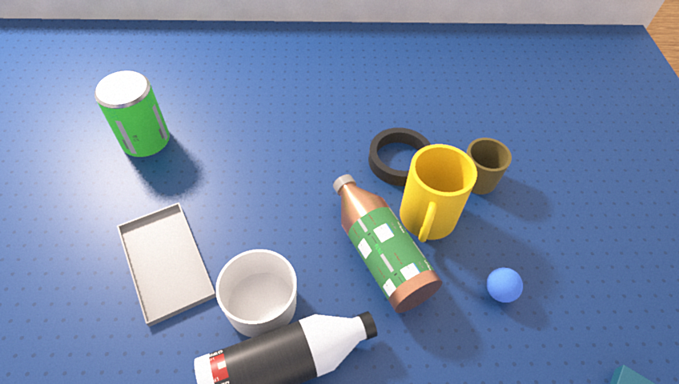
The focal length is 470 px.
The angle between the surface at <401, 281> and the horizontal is 33 degrees.
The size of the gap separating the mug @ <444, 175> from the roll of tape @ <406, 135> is 0.6 inches.
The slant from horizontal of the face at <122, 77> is 0 degrees.
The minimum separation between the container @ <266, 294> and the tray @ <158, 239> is 0.6 inches.
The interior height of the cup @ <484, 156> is 2.3 inches.
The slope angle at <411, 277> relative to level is 11 degrees.
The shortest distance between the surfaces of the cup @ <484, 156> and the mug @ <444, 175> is 1.3 inches.
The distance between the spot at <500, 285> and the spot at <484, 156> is 8.5 inches.
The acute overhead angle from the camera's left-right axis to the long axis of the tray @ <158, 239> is 62 degrees.
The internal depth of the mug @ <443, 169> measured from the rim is 3.9 inches.
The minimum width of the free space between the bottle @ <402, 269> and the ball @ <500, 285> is 2.4 inches.
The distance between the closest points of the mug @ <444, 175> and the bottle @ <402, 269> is 0.4 inches.
